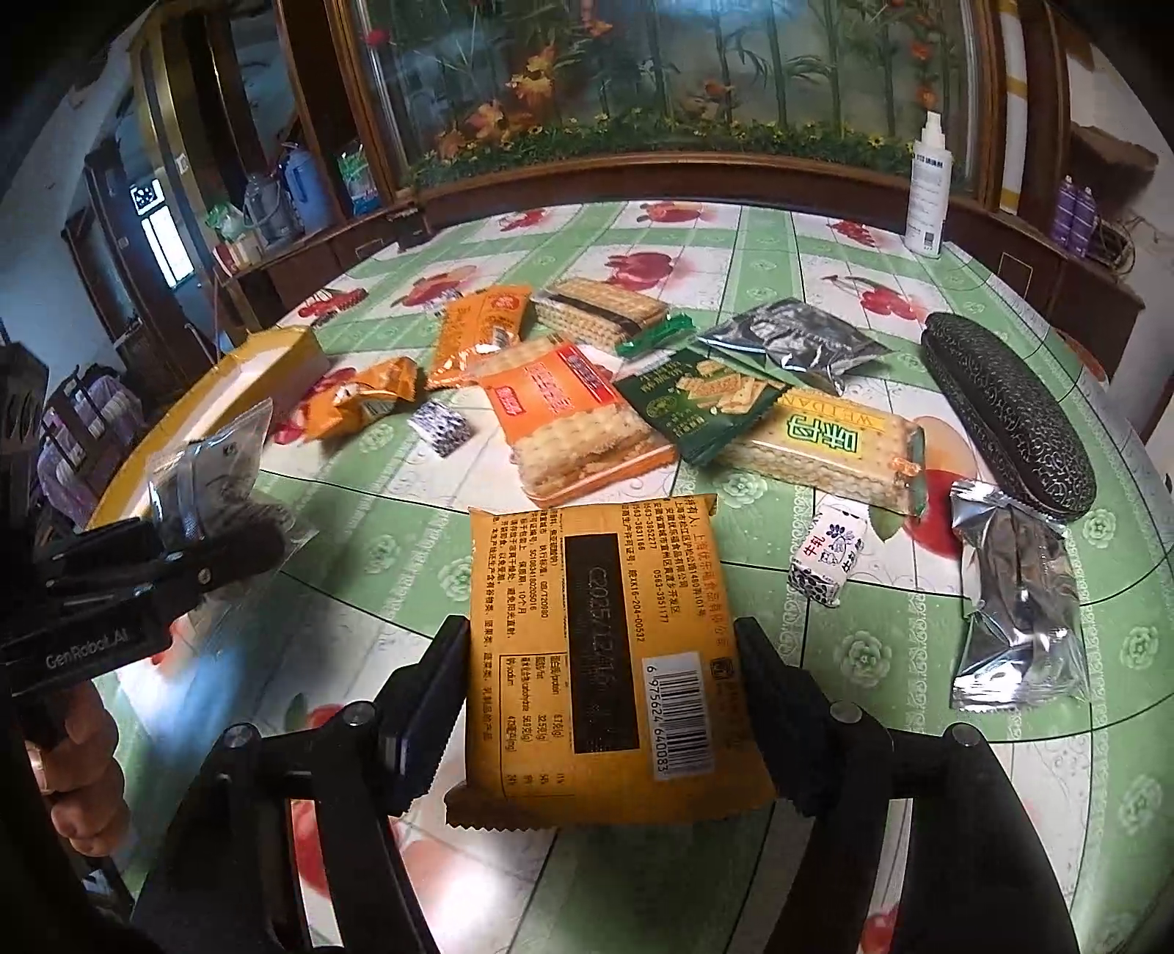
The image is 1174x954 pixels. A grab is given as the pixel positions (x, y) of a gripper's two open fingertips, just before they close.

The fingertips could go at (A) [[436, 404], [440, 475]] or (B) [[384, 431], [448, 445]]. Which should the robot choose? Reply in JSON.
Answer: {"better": "A", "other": "finger_hits_object"}

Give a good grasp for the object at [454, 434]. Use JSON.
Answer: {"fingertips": [[434, 489], [448, 393]]}

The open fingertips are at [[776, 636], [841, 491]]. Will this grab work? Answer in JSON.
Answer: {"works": false, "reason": "blocked"}

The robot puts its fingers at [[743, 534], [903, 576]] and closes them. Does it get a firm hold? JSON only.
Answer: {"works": true}

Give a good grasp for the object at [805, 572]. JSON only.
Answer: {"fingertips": [[771, 537], [873, 583]]}

